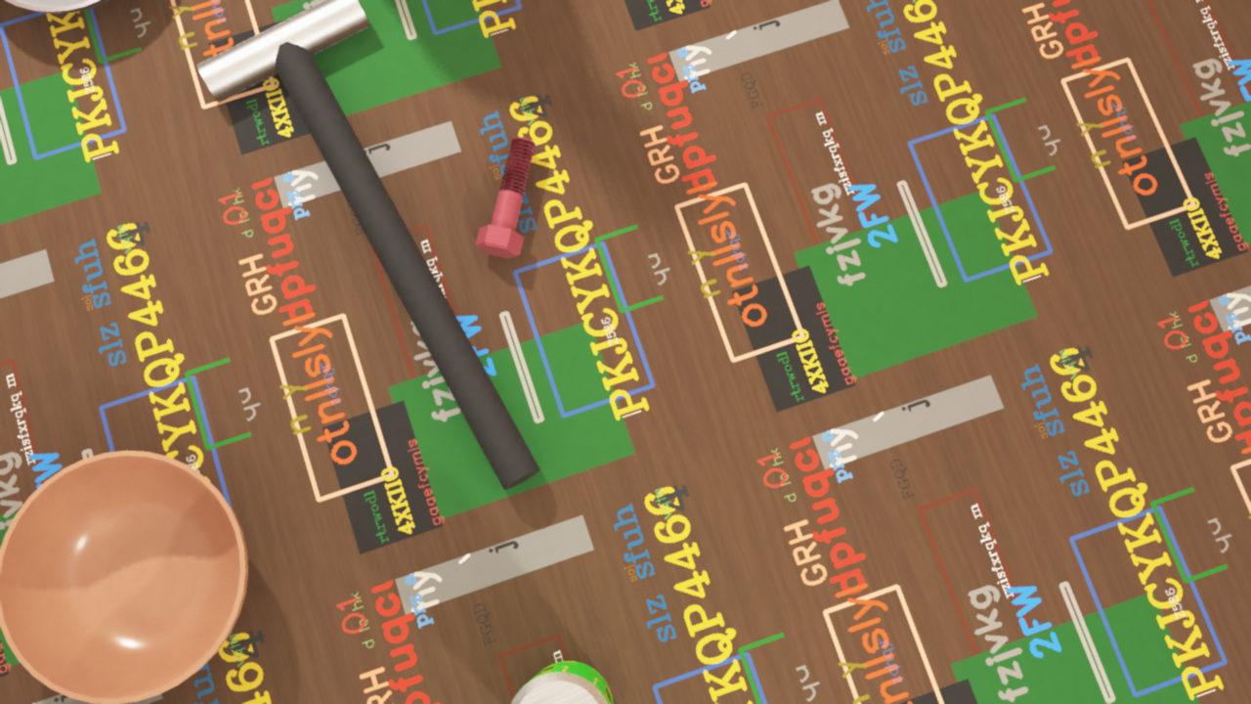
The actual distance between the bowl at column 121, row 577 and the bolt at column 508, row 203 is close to 0.326 m.
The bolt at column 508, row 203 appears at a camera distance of 0.782 m.
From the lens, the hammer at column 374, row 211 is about 0.775 m away.
